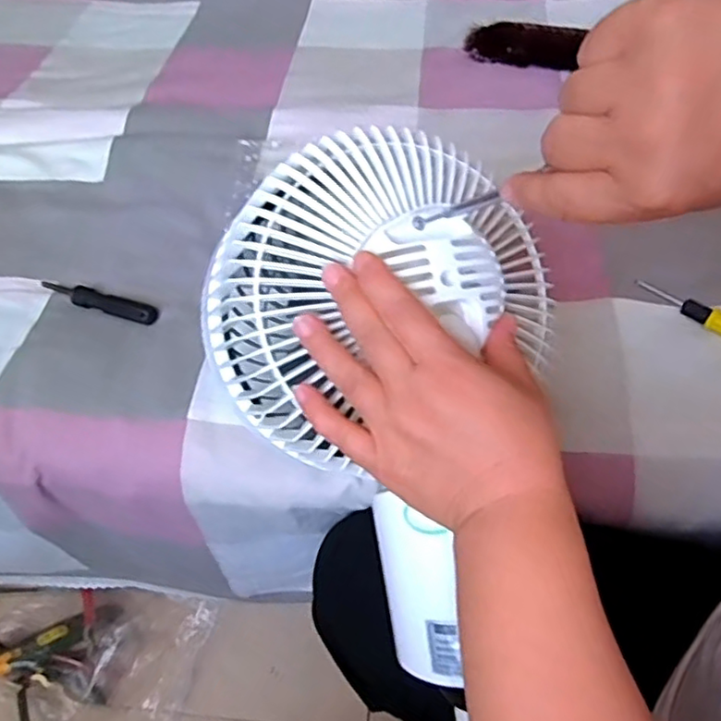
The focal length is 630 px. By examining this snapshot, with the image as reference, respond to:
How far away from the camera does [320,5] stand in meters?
0.874

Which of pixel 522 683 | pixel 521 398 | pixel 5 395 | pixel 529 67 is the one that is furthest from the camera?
pixel 529 67

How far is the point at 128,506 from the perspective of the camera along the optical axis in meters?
0.503

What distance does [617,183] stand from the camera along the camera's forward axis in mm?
238

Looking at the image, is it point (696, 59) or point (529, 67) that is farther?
point (529, 67)

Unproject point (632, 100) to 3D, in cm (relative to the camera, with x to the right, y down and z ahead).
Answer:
(9.6, -9.2, 22.3)

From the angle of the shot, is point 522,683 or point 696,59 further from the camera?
point 522,683

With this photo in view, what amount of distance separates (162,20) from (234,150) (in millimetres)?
376

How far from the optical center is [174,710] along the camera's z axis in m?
0.721

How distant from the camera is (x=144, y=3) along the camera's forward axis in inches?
36.96

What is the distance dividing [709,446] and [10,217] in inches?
26.37

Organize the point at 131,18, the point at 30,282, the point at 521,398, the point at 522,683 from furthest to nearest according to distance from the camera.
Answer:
the point at 131,18, the point at 30,282, the point at 521,398, the point at 522,683

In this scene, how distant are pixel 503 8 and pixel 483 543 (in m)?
0.821

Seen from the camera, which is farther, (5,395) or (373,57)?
(373,57)

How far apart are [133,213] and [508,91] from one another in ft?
1.446

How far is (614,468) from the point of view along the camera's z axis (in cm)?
44.1

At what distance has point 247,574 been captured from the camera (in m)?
0.602

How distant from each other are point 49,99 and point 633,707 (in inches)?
32.94

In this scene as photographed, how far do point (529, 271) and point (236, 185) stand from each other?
0.347 m

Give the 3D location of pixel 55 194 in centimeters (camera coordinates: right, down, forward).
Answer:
(-32.0, -17.4, 66.4)

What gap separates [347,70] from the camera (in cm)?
79.0

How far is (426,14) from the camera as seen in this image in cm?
85.5

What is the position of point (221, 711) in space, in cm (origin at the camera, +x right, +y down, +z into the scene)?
(-16.0, 40.4, 72.7)
